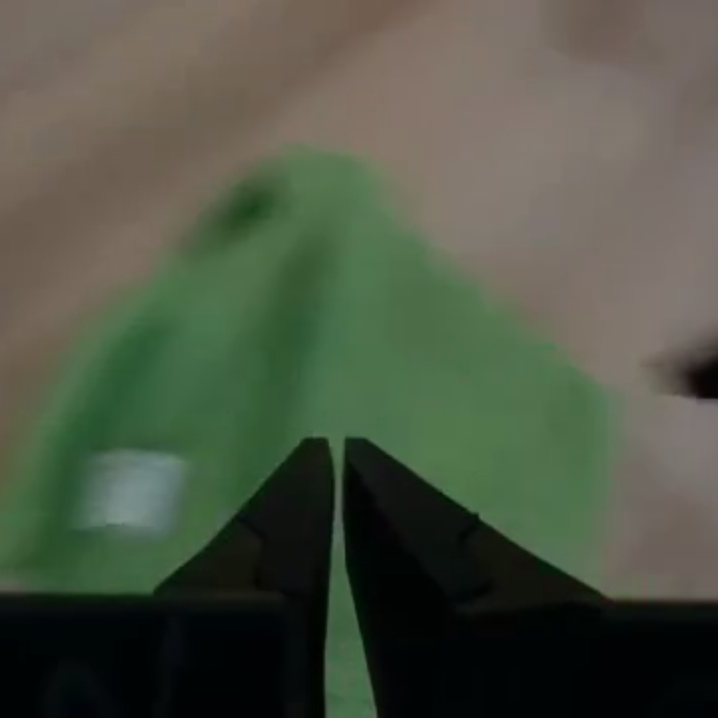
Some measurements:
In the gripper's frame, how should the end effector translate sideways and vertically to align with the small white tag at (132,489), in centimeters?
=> It's 5.6 cm to the left and 4.4 cm down.
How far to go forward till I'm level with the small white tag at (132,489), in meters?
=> About 0.070 m along the axis.
